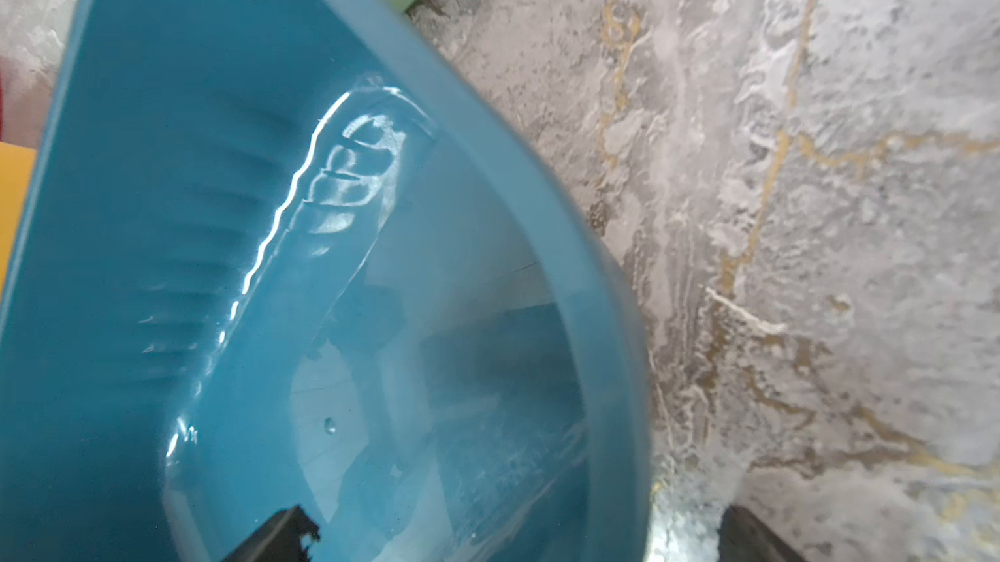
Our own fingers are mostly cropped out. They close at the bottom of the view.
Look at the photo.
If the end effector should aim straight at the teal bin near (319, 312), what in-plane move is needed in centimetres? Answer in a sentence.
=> To face the teal bin near (319, 312) head-on, the hand should translate 7.4 cm left and 0.7 cm up.
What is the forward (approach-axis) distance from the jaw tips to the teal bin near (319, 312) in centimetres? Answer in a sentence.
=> In the gripper's forward direction, the gap from the tips to the teal bin near (319, 312) measures 7.8 cm.
